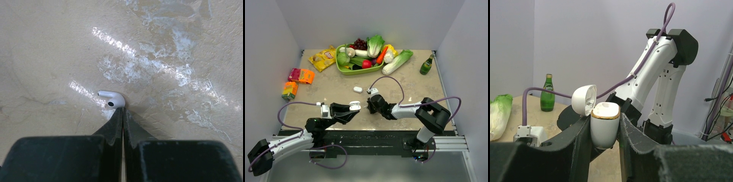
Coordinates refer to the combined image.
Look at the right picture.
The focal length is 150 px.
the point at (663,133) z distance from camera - 45 centimeters
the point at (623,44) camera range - 75 centimeters
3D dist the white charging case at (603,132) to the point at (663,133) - 39 centimeters
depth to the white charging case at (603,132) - 11 centimeters
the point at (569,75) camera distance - 87 centimeters
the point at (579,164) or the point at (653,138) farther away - the point at (653,138)
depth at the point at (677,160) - 3 centimeters
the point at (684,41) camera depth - 34 centimeters
